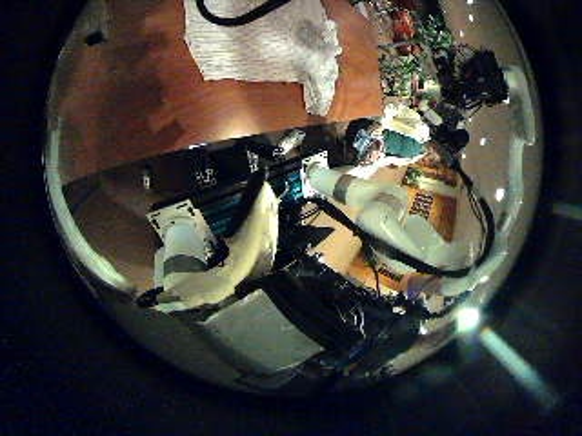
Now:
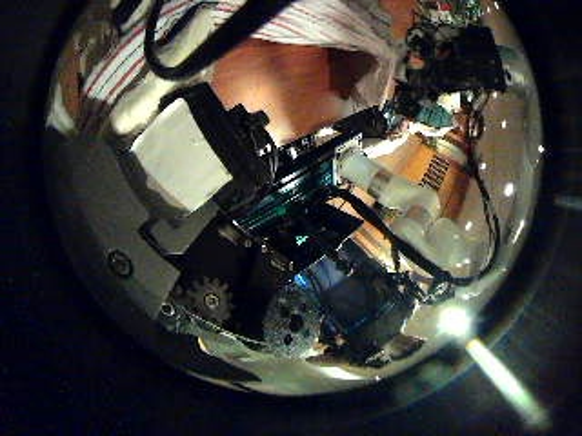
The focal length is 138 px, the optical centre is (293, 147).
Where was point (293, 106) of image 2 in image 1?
[262, 106]
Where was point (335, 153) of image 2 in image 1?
[302, 164]
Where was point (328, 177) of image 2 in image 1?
[297, 188]
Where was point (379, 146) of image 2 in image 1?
[350, 170]
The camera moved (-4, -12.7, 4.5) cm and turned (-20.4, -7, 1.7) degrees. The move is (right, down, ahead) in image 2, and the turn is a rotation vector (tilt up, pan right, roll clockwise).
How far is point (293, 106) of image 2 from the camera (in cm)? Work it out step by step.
In image 1: (262, 106)
Lens distortion: small
Corrected for the turn = (262, 106) rotated by (20.4, 7, -1.7) degrees = (273, 46)
Shift in y = 46 - 106 = -60 px
Pixels from centre = 46 - 147 = -101 px
Depth = (focal length · move down - pixels from centre · move ahead) / shift = (138 · (-12.7) - (-101) · 4.5) / (-60) = (-1752.6 - (-454.5)) / (-60) = -1298.1 / (-60) = 21.6 cm
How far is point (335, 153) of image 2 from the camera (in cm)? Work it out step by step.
In image 1: (302, 164)
Lens distortion: small
Corrected for the turn = (302, 164) rotated by (20.4, 7, -1.7) degrees = (319, 113)
Shift in y = 113 - 153 = -40 px
Pixels from centre = 113 - 147 = -34 px
Depth = (focal length · move down - pixels from centre · move ahead) / shift = (138 · (-12.7) - (-34) · 4.5) / (-40) = (-1752.6 - (-153)) / (-40) = -1599.6 / (-40) = 40.0 cm
